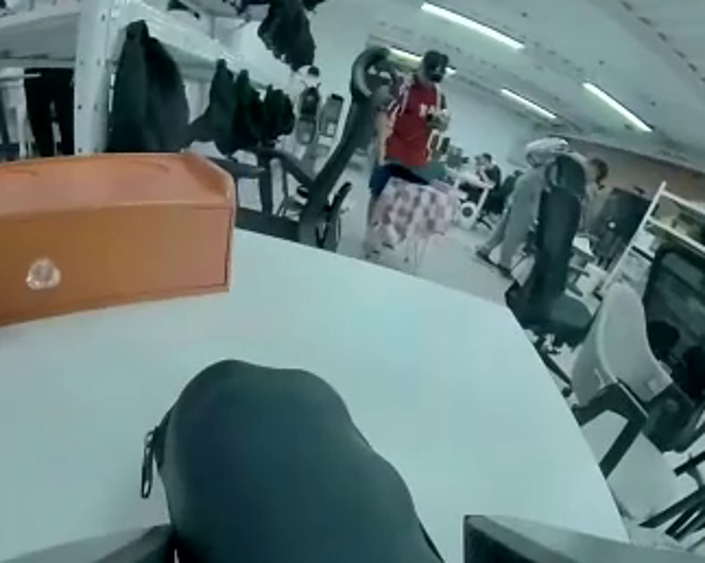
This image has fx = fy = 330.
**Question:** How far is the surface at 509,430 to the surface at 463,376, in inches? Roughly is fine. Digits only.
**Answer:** 2

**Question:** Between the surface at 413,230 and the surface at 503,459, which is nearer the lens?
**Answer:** surface at 503,459

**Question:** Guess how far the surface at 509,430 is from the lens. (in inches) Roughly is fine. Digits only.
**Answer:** 8

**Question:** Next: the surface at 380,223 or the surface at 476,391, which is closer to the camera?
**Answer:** surface at 476,391

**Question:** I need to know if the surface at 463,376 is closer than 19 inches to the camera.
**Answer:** yes

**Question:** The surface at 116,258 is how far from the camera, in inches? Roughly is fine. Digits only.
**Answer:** 7

